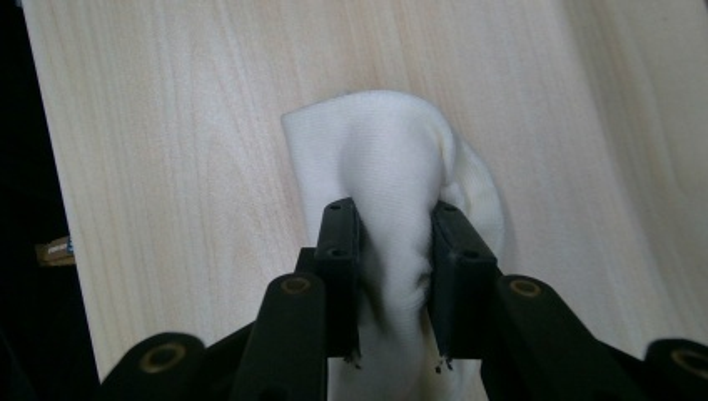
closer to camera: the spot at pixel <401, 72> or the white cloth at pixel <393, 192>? The white cloth at pixel <393, 192>
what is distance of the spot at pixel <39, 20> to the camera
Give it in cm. Roughly 15.1 centimetres
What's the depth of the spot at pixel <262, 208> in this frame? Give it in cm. Roughly 14.0 centimetres
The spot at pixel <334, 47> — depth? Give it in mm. Roughly 139 millimetres
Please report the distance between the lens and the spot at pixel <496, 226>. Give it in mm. Roughly 117 millimetres
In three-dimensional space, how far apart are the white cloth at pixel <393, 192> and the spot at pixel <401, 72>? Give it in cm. Roughly 6.6 centimetres
